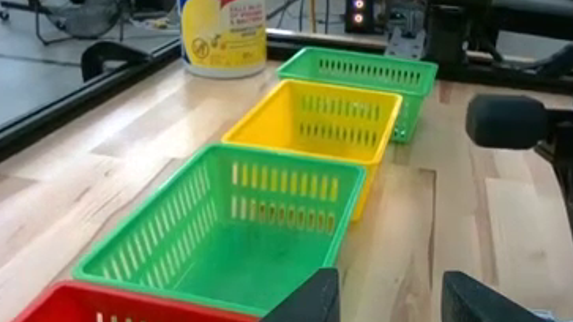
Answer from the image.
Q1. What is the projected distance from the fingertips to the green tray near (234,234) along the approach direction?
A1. 23.7 centimetres

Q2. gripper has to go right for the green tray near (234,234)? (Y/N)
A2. N

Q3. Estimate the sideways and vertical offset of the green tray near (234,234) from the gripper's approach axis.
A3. left 9.2 centimetres, down 9.0 centimetres

